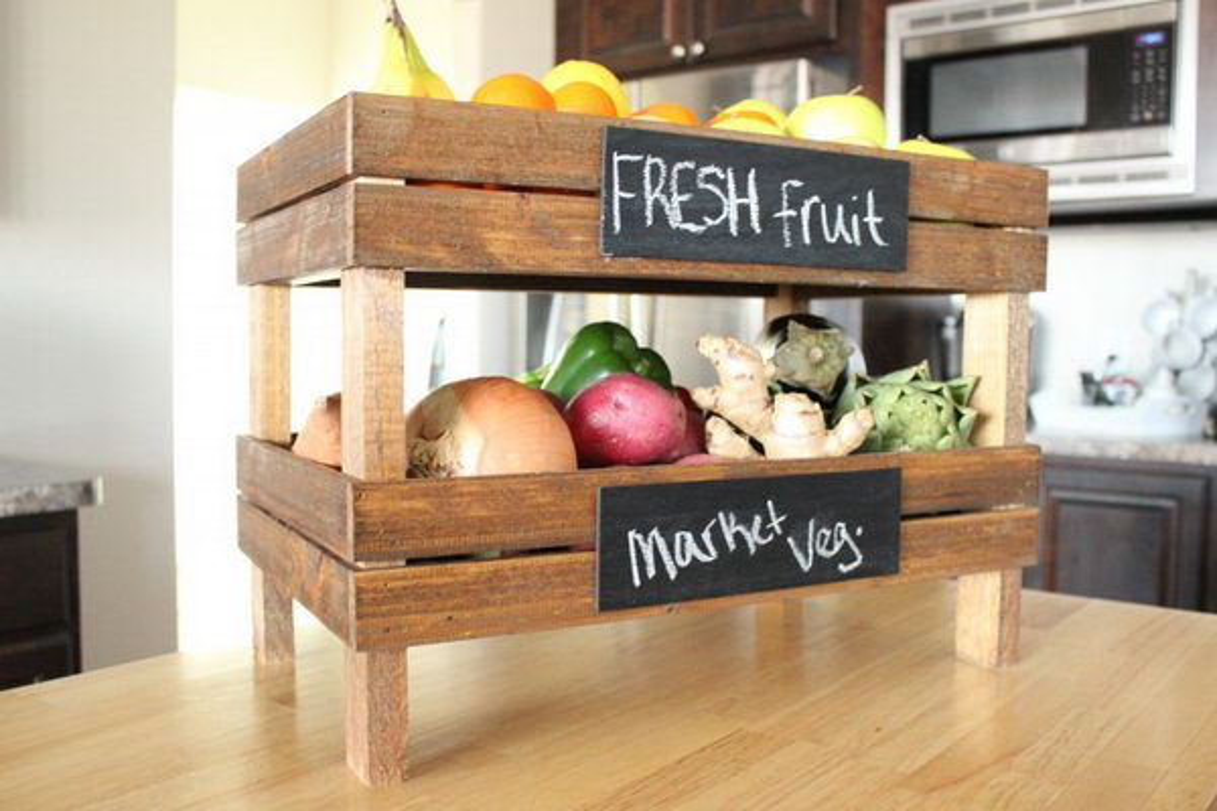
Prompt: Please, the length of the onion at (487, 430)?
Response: Based on the photo, the length of the onion at (487, 430) is estimated at 9.9 centimetres.

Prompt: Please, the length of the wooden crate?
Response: Based on the photo, the length of the wooden crate is estimated at 45.5 centimetres.

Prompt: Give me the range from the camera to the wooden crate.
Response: The camera sees the wooden crate at a depth of 101.1 centimetres.

